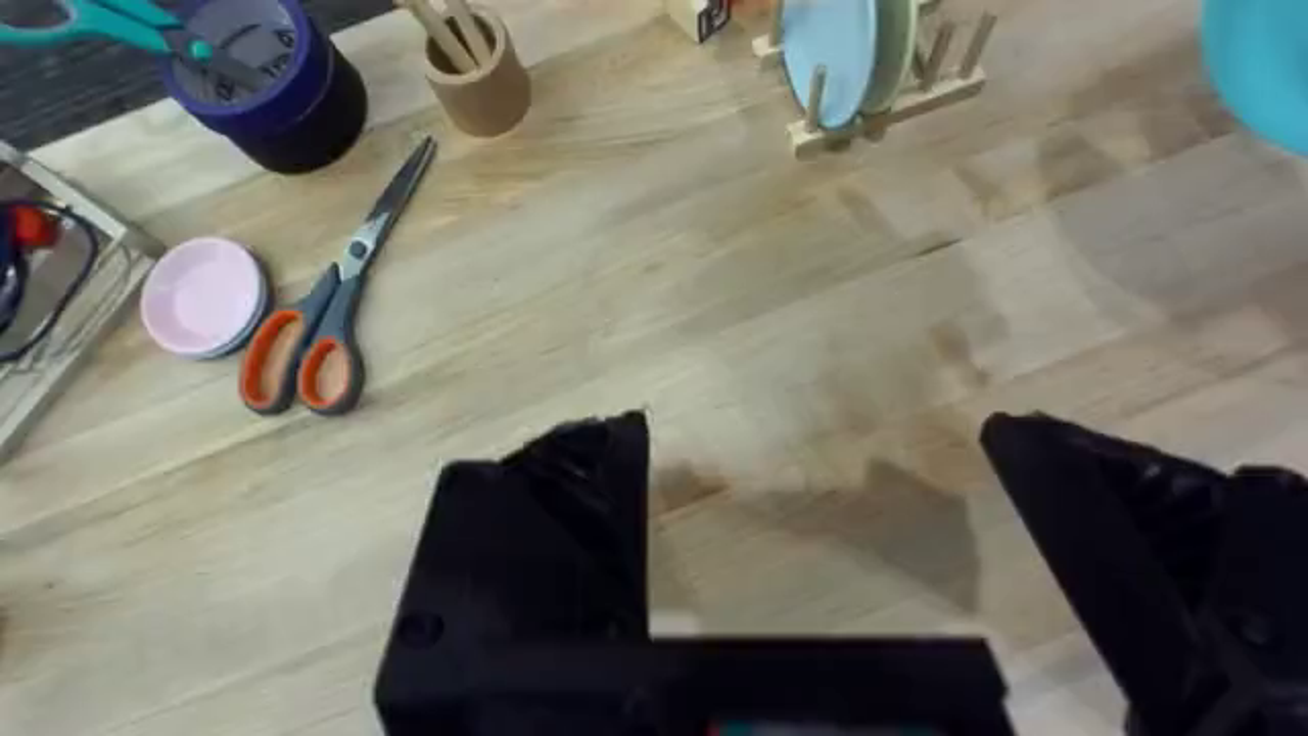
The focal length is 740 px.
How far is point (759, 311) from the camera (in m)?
0.459
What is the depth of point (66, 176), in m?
0.534
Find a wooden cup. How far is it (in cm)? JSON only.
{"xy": [483, 95], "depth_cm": 46.7}
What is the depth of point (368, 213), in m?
0.493
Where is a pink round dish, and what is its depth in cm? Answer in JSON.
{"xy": [201, 295], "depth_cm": 48.6}
